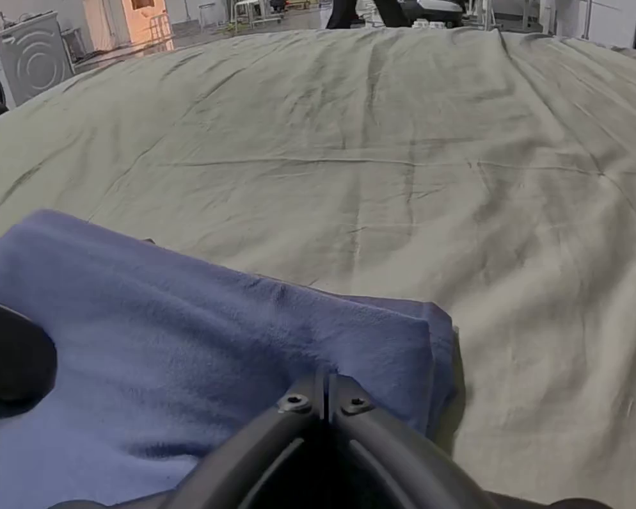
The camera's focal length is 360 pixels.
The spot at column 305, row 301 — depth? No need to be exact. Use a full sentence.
The spot at column 305, row 301 has a depth from the camera of 14 cm.
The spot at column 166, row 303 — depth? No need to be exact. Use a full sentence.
The spot at column 166, row 303 has a depth from the camera of 14 cm.
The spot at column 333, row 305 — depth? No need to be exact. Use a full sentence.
The spot at column 333, row 305 has a depth from the camera of 14 cm.
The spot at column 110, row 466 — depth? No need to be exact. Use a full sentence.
The spot at column 110, row 466 has a depth from the camera of 11 cm.
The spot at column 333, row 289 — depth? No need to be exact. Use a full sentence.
The spot at column 333, row 289 has a depth from the camera of 18 cm.
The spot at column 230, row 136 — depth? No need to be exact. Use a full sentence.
The spot at column 230, row 136 has a depth from the camera of 33 cm.
